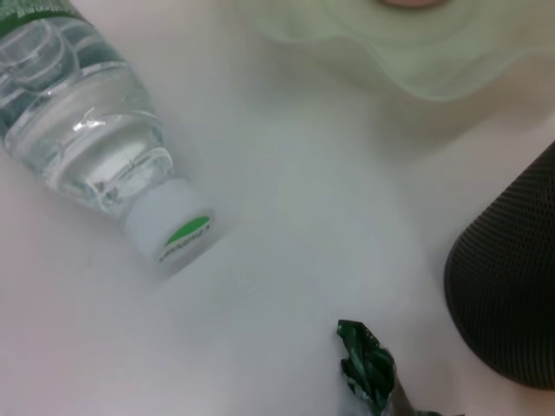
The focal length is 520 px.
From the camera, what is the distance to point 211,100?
10.19 inches

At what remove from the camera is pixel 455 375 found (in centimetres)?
21.2

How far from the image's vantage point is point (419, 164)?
24.9 cm

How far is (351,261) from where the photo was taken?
0.229m

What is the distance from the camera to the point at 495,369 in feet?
0.693

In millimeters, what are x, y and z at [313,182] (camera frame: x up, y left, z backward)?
(12, -14, -243)

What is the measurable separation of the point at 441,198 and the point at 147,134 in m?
0.133

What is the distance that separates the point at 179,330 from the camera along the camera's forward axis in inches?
8.46

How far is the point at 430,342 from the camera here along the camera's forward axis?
8.54 inches

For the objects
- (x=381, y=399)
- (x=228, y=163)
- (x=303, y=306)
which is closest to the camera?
(x=381, y=399)

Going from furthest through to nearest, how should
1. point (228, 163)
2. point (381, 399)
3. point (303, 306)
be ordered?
1. point (228, 163)
2. point (303, 306)
3. point (381, 399)

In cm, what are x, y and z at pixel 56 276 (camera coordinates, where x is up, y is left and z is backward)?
(-2.8, 9.5, -22.2)

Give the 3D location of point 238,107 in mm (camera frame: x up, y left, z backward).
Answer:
(50, 22, -258)

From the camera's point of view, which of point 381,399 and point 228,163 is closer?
point 381,399

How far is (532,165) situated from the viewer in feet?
0.550

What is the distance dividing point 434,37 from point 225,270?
0.161m

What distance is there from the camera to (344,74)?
26.7 centimetres

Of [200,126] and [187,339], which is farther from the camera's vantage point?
[200,126]

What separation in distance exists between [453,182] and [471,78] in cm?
5.9

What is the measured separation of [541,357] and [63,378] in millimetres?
175

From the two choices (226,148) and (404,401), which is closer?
(404,401)

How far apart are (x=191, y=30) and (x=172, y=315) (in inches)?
5.86

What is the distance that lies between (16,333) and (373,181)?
0.164 meters
